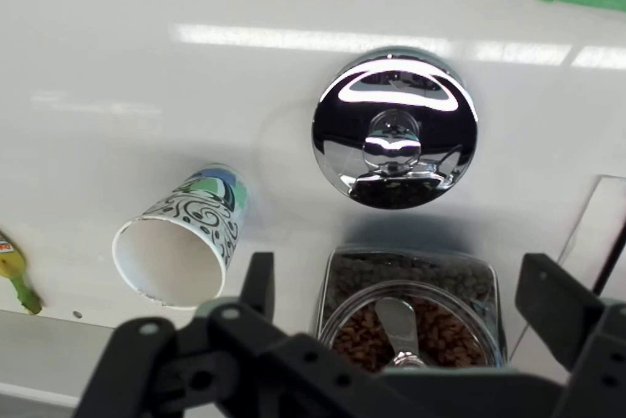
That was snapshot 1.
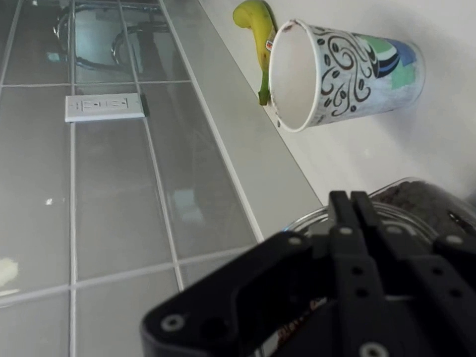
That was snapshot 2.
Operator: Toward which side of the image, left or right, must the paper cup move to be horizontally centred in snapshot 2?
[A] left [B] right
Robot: A
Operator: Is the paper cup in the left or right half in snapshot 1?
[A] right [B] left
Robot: B
